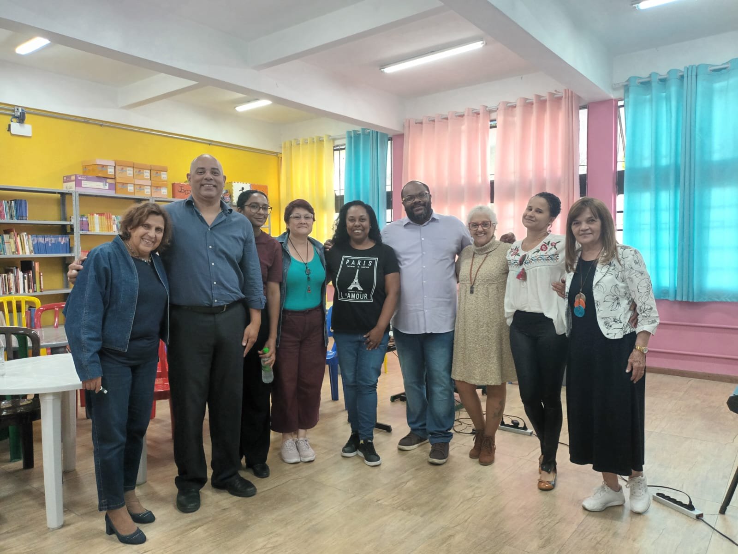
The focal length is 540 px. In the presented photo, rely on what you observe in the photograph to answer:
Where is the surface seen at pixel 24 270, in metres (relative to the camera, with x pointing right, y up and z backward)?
(-3.64, 0.07, -5.69)

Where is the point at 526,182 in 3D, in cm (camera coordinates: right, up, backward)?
(173, 104, -591)

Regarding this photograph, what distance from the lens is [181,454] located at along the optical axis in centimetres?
241

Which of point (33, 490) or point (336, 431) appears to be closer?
point (33, 490)

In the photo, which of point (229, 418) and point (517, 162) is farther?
point (517, 162)

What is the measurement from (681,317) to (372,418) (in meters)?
3.72

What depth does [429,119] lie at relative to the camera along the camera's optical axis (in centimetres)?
669

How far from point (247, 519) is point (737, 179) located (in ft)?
16.1

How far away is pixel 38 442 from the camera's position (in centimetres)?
334

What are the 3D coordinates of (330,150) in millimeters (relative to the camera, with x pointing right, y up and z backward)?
(-564, 1824, -7785)

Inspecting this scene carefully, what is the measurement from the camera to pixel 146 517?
7.48 ft

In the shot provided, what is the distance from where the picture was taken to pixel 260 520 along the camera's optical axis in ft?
7.61

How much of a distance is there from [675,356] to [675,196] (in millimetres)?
1530

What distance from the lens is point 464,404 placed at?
9.73 feet

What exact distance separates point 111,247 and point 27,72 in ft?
16.7

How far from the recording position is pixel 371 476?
279cm

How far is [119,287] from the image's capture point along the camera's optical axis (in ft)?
6.79

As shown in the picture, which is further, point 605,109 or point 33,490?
point 605,109

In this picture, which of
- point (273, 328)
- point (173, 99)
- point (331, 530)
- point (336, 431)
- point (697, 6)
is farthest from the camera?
point (173, 99)

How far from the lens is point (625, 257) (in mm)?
2232

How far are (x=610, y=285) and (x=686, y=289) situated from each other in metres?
3.46

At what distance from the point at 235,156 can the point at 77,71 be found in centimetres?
236

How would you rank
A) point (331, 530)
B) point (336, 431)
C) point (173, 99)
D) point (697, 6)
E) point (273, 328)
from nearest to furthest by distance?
point (331, 530), point (273, 328), point (336, 431), point (697, 6), point (173, 99)
